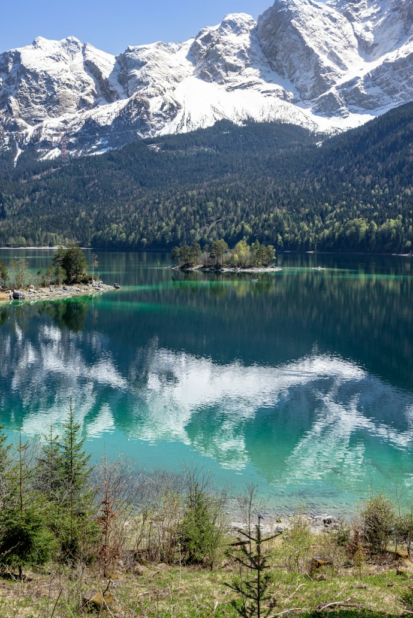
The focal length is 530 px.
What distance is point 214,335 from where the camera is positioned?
6336 centimetres

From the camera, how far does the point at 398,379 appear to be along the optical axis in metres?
46.3

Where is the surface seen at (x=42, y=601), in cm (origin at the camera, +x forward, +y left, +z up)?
(1149, 334, -589)

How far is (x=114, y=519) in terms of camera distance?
715 inches

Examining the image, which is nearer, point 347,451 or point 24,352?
point 347,451

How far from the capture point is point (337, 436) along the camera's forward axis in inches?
1347

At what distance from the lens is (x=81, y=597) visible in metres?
10.9

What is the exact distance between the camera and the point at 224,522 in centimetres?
2097

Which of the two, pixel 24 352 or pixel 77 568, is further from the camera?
pixel 24 352

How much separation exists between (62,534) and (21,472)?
7.70 feet

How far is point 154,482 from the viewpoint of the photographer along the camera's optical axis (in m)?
25.9

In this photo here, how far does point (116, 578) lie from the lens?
48.1 feet

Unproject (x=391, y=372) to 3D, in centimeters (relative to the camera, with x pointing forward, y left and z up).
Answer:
(4841, -1609, -542)

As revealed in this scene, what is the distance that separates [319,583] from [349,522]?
9.47 m

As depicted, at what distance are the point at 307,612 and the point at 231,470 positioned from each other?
17.6 meters

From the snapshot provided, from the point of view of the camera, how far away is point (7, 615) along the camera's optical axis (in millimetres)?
9182

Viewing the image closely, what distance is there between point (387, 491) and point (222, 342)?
33.9 metres

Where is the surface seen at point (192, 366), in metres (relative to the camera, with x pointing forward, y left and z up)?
(50.39, 1.40, -5.23)

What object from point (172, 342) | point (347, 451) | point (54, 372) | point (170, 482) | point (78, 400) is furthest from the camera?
point (172, 342)

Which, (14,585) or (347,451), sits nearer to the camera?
(14,585)

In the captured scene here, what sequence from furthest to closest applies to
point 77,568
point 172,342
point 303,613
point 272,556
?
point 172,342, point 272,556, point 77,568, point 303,613

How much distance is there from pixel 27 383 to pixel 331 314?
45.2m

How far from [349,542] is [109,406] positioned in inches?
915
